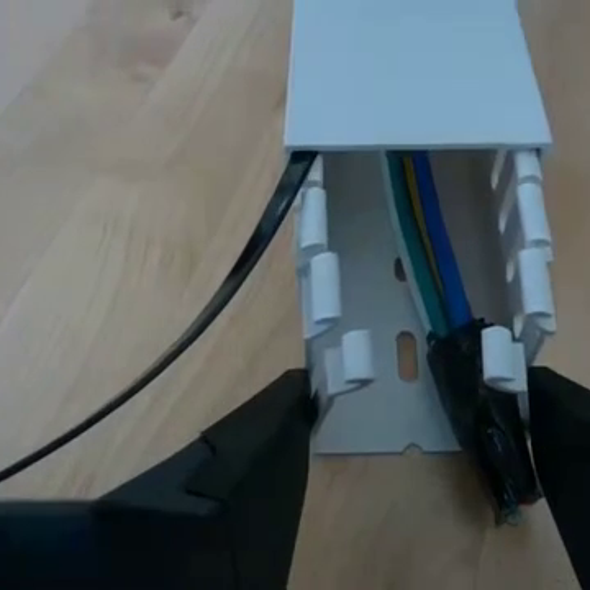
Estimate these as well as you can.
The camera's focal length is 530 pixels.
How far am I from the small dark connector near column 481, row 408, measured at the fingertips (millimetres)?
12 millimetres
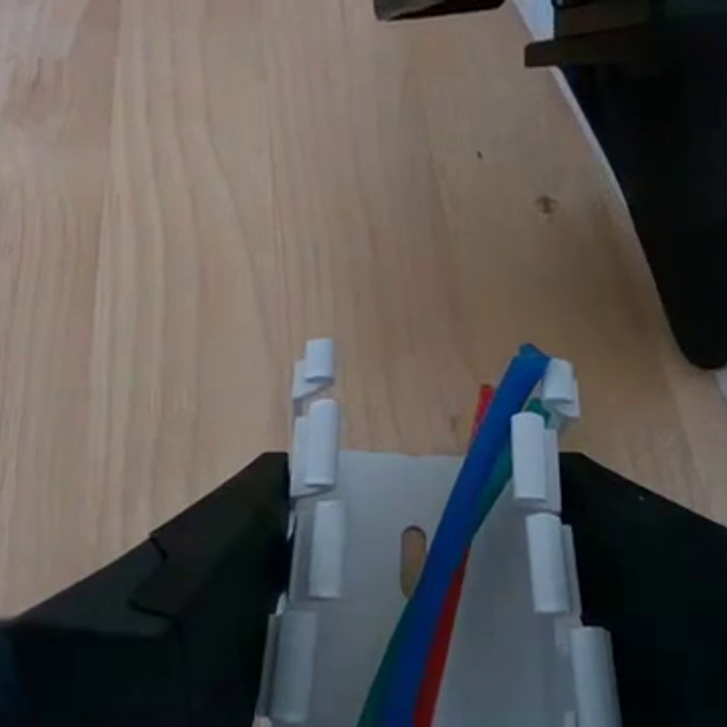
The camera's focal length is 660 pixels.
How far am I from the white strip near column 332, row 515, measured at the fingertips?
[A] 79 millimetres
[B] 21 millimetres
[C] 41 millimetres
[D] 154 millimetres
[B]
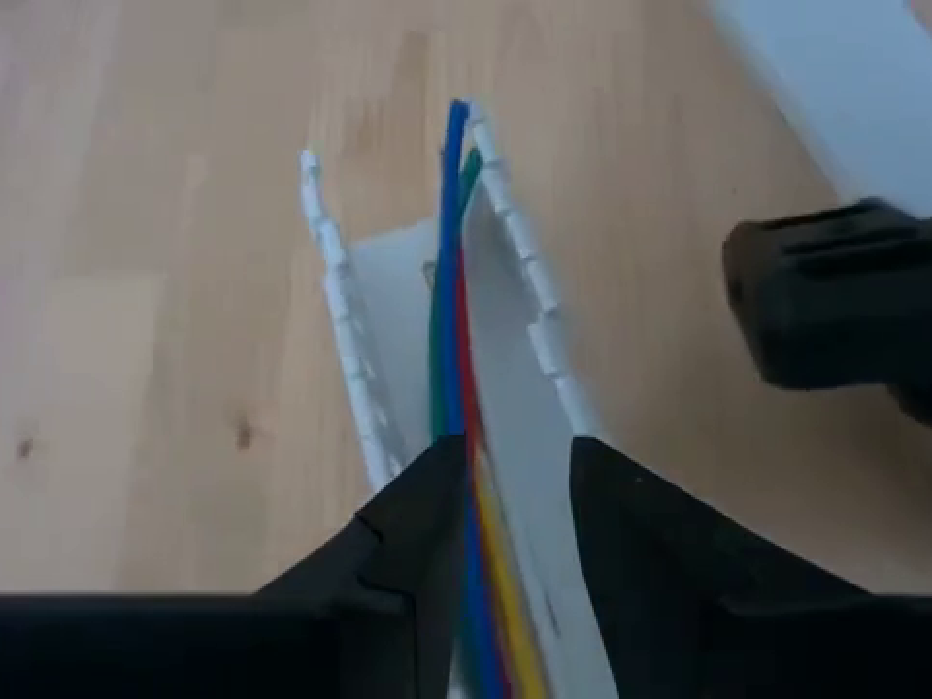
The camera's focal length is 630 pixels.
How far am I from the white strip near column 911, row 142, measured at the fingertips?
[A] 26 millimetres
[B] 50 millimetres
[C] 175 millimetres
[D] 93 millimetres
[C]
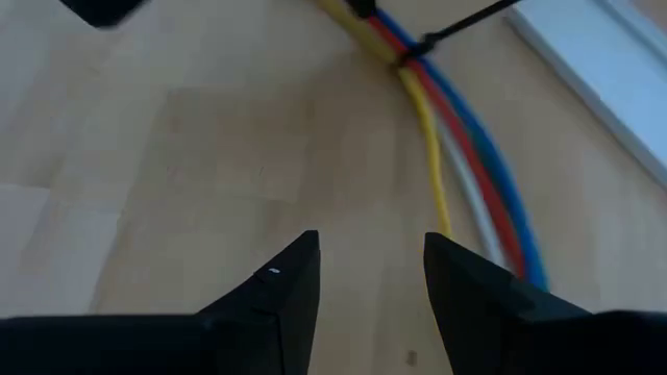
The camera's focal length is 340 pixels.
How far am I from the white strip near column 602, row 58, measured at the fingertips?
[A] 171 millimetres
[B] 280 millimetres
[A]
